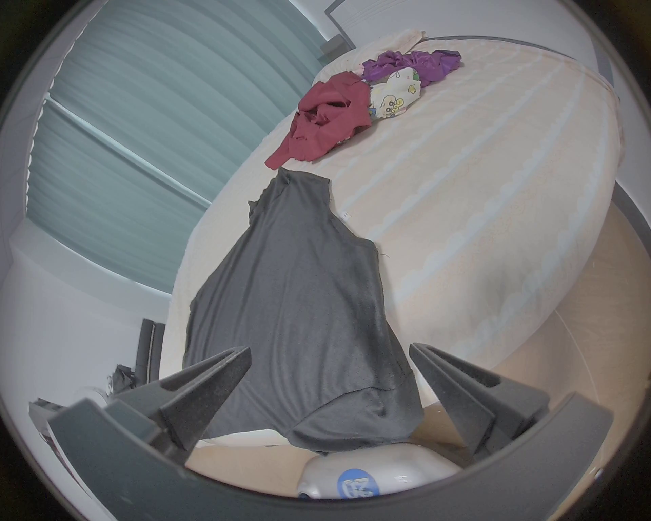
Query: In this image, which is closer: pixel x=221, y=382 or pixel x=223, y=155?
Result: Pixel x=221, y=382.
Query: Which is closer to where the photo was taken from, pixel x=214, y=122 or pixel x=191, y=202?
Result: Pixel x=214, y=122.
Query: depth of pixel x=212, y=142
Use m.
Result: 1.135 meters.
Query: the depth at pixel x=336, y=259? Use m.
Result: 0.218 meters.
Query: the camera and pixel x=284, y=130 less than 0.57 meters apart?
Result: No.
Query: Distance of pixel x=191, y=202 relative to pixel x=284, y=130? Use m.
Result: 1.266 meters.
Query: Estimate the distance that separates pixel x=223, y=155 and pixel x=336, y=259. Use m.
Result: 1.638 meters.
